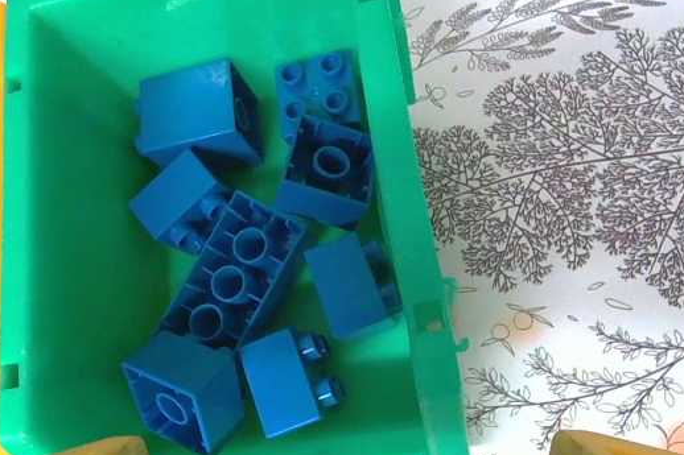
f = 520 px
lens-to-blue brick at column 185, row 381 distance - 16 centimeters
the blue brick at column 185, row 381 measured width - 4 centimeters
distance between the green container at column 89, row 282 and the blue brick at column 185, row 381 - 5 centimeters
